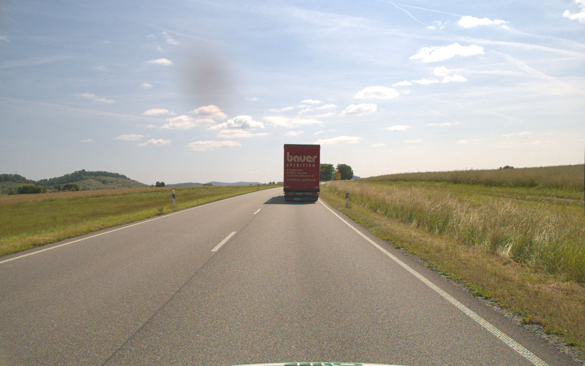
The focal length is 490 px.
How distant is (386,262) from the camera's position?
9.44 metres

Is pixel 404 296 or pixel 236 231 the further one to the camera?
pixel 236 231

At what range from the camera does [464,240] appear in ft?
41.7

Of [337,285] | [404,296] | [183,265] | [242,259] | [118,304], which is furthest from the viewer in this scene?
[242,259]

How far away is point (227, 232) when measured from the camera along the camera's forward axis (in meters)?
14.5

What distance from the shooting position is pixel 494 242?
10.8 metres

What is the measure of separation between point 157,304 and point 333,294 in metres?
2.31

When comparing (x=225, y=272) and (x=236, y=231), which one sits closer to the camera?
(x=225, y=272)

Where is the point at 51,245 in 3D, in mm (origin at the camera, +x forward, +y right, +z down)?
(12140, -6053, 1524)

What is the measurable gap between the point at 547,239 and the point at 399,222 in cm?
927

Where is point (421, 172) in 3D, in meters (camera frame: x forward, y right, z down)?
(57.93, 14.66, -0.82)

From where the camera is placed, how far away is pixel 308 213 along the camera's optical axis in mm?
23501

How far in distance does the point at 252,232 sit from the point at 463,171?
30.6 m

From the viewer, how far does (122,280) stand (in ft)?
24.9

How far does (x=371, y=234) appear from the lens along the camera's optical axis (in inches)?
571

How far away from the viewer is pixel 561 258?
8.63 meters

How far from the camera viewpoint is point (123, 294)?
6.67m

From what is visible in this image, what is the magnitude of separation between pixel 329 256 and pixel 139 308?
492cm

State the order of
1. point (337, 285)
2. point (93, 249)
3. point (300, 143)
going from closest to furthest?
point (337, 285)
point (93, 249)
point (300, 143)

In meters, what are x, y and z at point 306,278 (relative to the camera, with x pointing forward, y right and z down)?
(7.78, 0.15, 1.48)

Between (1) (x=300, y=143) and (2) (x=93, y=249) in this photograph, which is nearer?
(2) (x=93, y=249)

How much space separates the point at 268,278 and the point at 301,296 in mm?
1409

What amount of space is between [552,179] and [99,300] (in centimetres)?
2550
